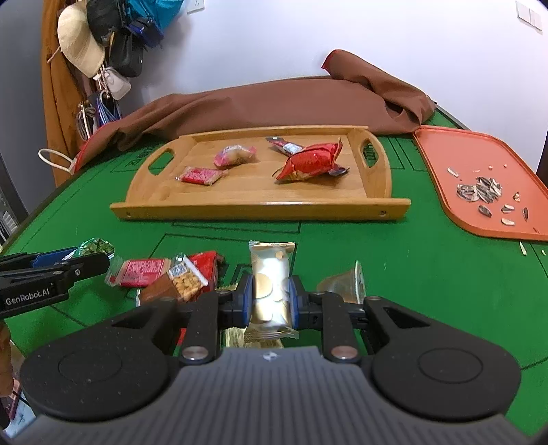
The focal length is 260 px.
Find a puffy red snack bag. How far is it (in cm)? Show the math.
Pixel: (316, 160)
Endpoints: (304, 148), (314, 176)
Apparent size = √((314 − 304)² + (176 − 148)²) = 30 px
Actual size ≈ 3.7 cm
Depth = focal length × actual size / apparent size = 260 × 3.7 / 30 = 32.1 cm
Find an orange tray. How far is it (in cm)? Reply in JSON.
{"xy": [463, 150], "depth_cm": 38.0}
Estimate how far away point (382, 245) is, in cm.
23.9
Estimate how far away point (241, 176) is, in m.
0.356
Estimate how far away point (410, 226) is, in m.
0.255
